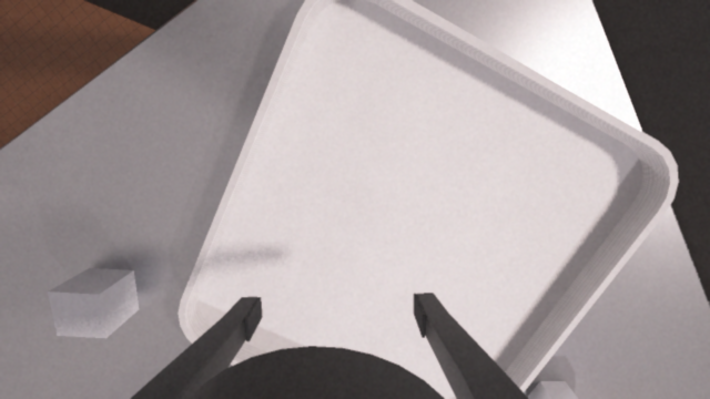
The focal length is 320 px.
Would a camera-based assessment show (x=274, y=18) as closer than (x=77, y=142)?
Yes

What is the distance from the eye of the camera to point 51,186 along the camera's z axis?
0.827ft

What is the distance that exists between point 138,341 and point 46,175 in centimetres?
15.9

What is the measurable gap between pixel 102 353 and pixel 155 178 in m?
0.178

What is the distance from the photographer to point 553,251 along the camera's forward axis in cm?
25.7

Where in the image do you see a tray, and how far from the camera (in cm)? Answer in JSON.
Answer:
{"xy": [422, 196], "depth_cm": 24.7}

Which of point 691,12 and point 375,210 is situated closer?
point 375,210

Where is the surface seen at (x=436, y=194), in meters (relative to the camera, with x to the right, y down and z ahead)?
(0.063, -0.004, 0.246)

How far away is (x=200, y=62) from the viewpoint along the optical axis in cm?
22.7

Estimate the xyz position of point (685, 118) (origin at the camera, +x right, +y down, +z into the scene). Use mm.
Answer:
(584, -144, 567)

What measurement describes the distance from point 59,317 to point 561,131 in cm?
39.6

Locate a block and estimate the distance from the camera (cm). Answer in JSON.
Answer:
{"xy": [93, 303], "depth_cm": 23.5}

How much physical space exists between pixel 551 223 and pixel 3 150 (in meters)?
0.427

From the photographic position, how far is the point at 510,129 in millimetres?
233

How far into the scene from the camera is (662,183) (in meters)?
0.225

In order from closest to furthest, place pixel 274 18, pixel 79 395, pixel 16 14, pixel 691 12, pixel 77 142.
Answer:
pixel 274 18 < pixel 77 142 < pixel 79 395 < pixel 691 12 < pixel 16 14

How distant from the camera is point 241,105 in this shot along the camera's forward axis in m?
0.235

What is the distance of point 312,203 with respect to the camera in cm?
25.0

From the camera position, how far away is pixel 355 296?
27.0 cm
